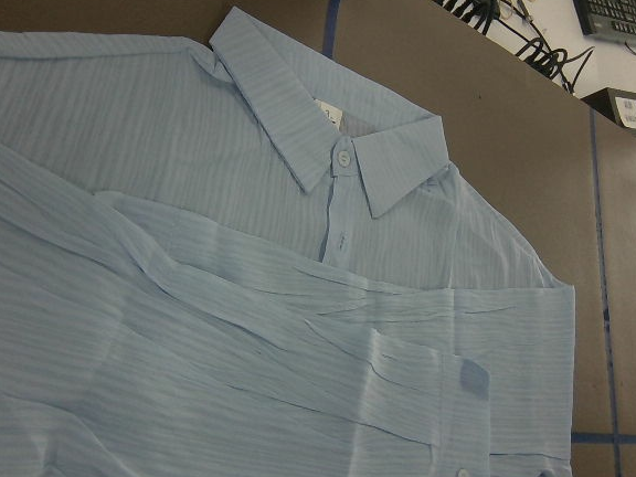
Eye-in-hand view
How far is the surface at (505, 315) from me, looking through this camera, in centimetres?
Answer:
46.8
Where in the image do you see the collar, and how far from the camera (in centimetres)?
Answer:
(337, 152), 39.4 centimeters
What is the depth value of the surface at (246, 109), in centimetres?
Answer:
35.9
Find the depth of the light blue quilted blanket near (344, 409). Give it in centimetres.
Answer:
No light blue quilted blanket in view.
